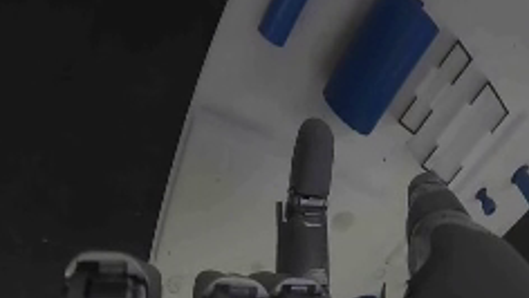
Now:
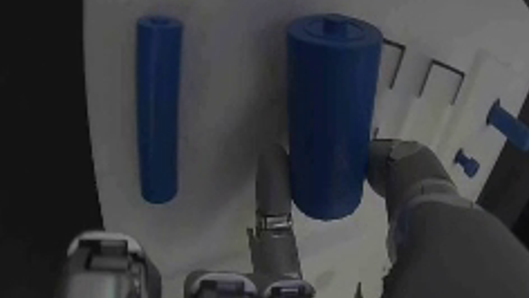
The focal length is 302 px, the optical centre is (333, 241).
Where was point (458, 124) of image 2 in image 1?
[489, 163]
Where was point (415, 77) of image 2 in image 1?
[472, 87]
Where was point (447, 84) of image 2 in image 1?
[492, 111]
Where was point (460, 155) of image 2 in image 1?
[482, 193]
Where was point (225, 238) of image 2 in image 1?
[289, 121]
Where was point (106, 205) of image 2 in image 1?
[225, 22]
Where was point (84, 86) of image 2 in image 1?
out of view
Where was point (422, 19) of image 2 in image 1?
[488, 51]
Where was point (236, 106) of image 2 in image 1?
[344, 20]
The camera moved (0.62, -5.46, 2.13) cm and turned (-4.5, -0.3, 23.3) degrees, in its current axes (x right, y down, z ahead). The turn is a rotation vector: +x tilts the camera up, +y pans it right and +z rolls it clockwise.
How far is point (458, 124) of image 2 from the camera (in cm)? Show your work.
Match in image 1: (489, 163)
Lens distortion: too large to triangulate
Depth by eye ≈ 21.6 cm
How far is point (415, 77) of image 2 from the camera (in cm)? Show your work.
Match in image 1: (472, 87)
Lens distortion: too large to triangulate
Depth by eye ≈ 14.7 cm
